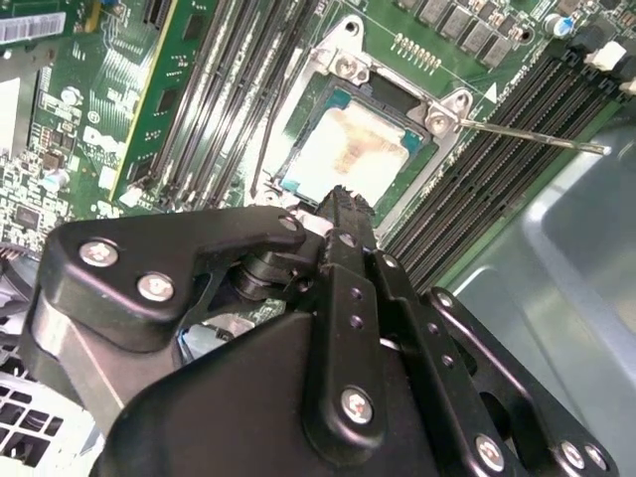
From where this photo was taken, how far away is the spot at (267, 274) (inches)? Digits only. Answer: 4.2
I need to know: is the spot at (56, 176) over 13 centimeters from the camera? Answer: Yep
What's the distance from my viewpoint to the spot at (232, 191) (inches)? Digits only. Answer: 7.7
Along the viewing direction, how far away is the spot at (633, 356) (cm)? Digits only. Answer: 12.8
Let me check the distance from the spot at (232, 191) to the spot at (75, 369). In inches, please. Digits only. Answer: 5.4
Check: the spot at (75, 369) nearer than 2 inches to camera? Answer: Nope
